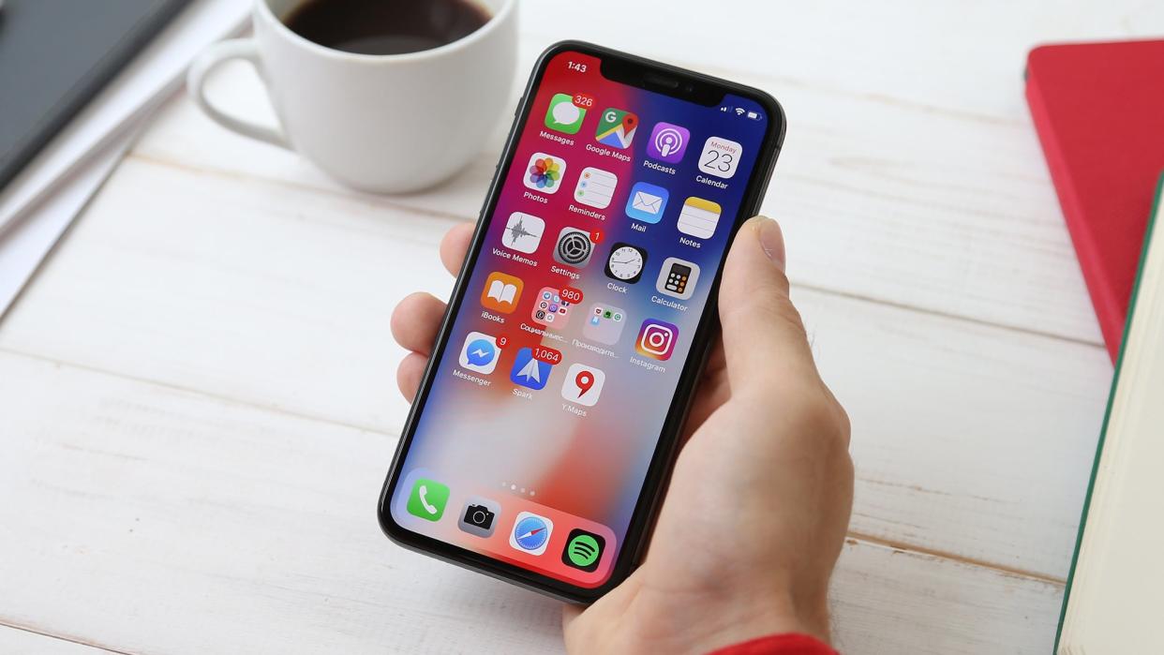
Question: I want the one farther from the camera, the point at x=941, y=124 or the smartphone @ x=578, y=321.
Answer: point at x=941, y=124

Question: Is the separation between the cup handle @ x=211, y=110 and the camera under 0.3 meters?
Answer: Nope

Question: What distance separates the point at x=440, y=473 from the camera (m)? Digits only.
Answer: 0.398

Question: what depth is the point at x=560, y=65 at
(Unit: m) Digits only.
Answer: 0.419

Question: What distance separates the point at x=463, y=305 from the camera (m)? Digits only.
Answer: 0.412

Question: The smartphone @ x=578, y=321 is how far from the cup handle @ x=211, y=110 (m)? Digits only.
Answer: 0.135

